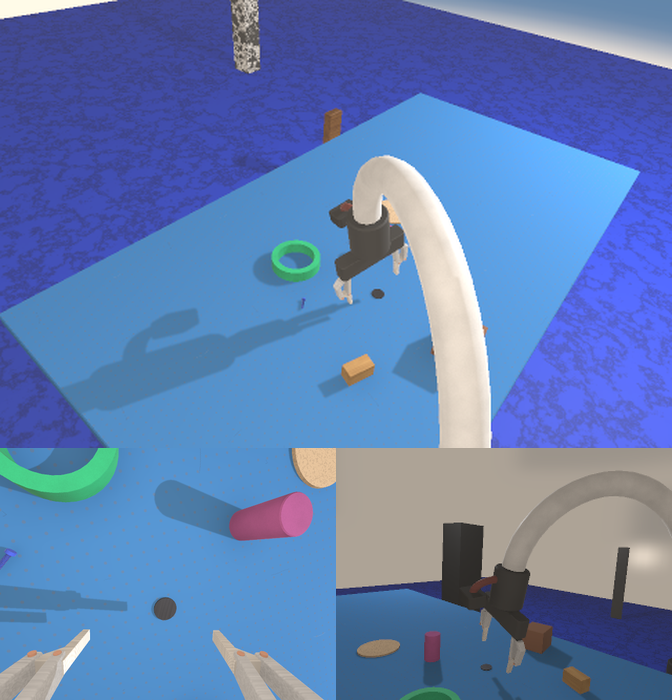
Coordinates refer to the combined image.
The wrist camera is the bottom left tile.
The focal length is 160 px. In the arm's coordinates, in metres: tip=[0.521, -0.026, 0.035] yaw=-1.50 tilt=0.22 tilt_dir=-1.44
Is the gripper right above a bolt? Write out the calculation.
Bolt: pixel (3, 560)
Spot straight below the gripper: (145, 616)
Offset right in the picture ≈ -0.117 m
Offset up in the picture ≈ 0.059 m
Picture right, in the arm's axes = (cos(yaw), sin(yaw)) = (cos(-1.50), sin(-1.50)) = (0.071, -0.997)
Picture up, in the arm's axes = (-sin(yaw), cos(yaw)) = (0.997, 0.071)
Move = offset right × picture right + offset up × picture up = -0.117 × (0.071, -0.997) + 0.059 × (0.997, 0.071) = (0.051, 0.121) m
Target = tip + move = (0.521, -0.026) + (0.051, 0.121) = (0.572, 0.095) m
Length of the move = √(0.051² + 0.121²) = 0.131 m
Lined up (within 0.02 m)? 0.131 ≥ 0.02, so no
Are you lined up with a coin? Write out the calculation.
Coin: pixel (165, 608)
Spot straight below the gripper: (145, 616)
Offset right in the picture ≈ 0.022 m
Offset up in the picture ≈ 0.007 m
Picture right, in the arm's axes = (cos(yaw), sin(yaw)) = (cos(-1.50), sin(-1.50)) = (0.071, -0.997)
Picture up, in the arm's axes = (-sin(yaw), cos(yaw)) = (0.997, 0.071)
Move = offset right × picture right + offset up × picture up = 0.022 × (0.071, -0.997) + 0.007 × (0.997, 0.071) = (0.009, -0.021) m
Target = tip + move = (0.521, -0.026) + (0.009, -0.021) = (0.530, -0.047) m
Length of the move = √(0.009² + (-0.021)²) = 0.023 m
Lined up (within 0.02 m)? 0.023 ≥ 0.02, so no
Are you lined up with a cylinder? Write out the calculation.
Cylinder: pixel (273, 518)
Spot straight below the gripper: (145, 616)
Offset right in the picture ≈ 0.096 m
Offset up in the picture ≈ 0.098 m
Picture right, in the arm's axes = (cos(yaw), sin(yaw)) = (cos(-1.50), sin(-1.50)) = (0.071, -0.997)
Picture up, in the arm's axes = (-sin(yaw), cos(yaw)) = (0.997, 0.071)
Move = offset right × picture right + offset up × picture up = 0.096 × (0.071, -0.997) + 0.098 × (0.997, 0.071) = (0.105, -0.089) m
Target = tip + move = (0.521, -0.026) + (0.105, -0.089) = (0.626, -0.115) m
Length of the move = √(0.105² + (-0.089)²) = 0.138 m
Lined up (within 0.02 m)? 0.138 ≥ 0.02, so no
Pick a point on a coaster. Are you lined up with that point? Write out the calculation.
Coaster: pixel (320, 455)
Spot straight below the gripper: (145, 616)
Offset right in the picture ≈ 0.216 m
Offset up in the picture ≈ 0.193 m
Picture right, in the arm's axes = (cos(yaw), sin(yaw)) = (cos(-1.50), sin(-1.50)) = (0.071, -0.997)
Picture up, in the arm's axes = (-sin(yaw), cos(yaw)) = (0.997, 0.071)
Move = offset right × picture right + offset up × picture up = 0.216 × (0.071, -0.997) + 0.193 × (0.997, 0.071) = (0.208, -0.202) m
Target = tip + move = (0.521, -0.026) + (0.208, -0.202) = (0.729, -0.228) m
Length of the move = √(0.208² + (-0.202)²) = 0.290 m
Lined up (within 0.02 m)? 0.290 ≥ 0.02, so no
